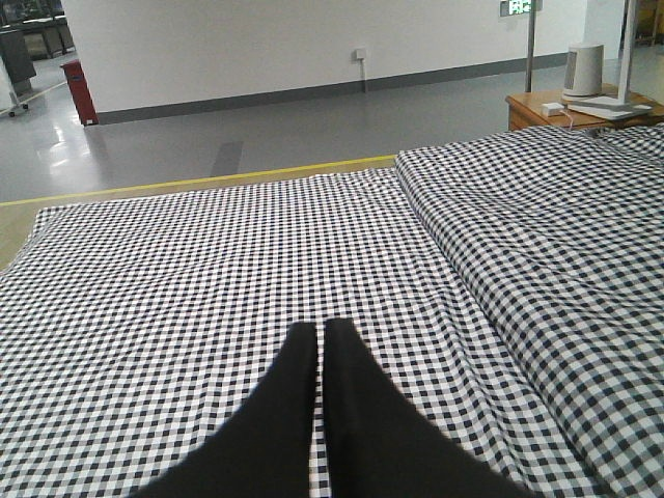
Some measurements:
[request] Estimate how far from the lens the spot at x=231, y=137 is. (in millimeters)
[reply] That's 3814 mm.
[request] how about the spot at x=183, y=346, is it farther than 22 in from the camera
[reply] Yep.
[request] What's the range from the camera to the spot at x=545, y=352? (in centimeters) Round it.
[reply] 66 cm.
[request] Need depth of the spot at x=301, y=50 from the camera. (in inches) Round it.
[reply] That's 175 in.
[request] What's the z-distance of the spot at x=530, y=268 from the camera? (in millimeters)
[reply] The spot at x=530, y=268 sits about 812 mm away.
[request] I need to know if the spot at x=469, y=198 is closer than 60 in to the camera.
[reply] Yep.
